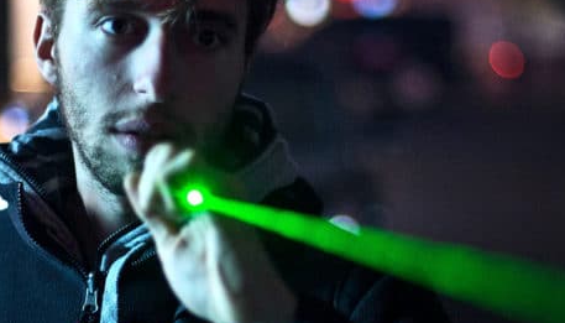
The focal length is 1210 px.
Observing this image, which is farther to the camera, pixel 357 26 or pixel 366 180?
pixel 357 26

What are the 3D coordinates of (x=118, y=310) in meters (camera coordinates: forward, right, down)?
(2.16, -0.29, 0.26)

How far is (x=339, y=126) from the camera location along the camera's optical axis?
1104 centimetres

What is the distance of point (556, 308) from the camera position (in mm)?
10442

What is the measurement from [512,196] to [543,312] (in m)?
7.01

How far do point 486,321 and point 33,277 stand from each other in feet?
25.1

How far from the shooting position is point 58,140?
100 inches

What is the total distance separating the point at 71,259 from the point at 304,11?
29313mm

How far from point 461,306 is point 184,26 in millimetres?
8184

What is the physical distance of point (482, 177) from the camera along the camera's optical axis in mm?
19754

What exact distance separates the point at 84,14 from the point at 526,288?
9.18 meters

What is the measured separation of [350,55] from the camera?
29.0 metres

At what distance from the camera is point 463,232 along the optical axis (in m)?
13.4

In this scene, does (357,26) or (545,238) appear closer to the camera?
(545,238)

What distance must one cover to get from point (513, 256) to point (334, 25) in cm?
1892

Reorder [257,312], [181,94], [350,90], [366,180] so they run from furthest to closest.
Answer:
[350,90], [366,180], [181,94], [257,312]

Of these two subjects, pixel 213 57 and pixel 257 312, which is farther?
pixel 213 57

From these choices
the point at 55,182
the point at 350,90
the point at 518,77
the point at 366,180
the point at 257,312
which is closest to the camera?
the point at 257,312

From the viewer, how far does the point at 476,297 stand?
9900mm

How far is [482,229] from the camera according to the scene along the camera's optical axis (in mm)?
13656

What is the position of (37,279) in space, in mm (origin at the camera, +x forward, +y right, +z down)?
(2314, -461, 221)

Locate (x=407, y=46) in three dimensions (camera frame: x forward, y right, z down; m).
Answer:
(33.64, 3.49, -3.22)

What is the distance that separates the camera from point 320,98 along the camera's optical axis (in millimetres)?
10872
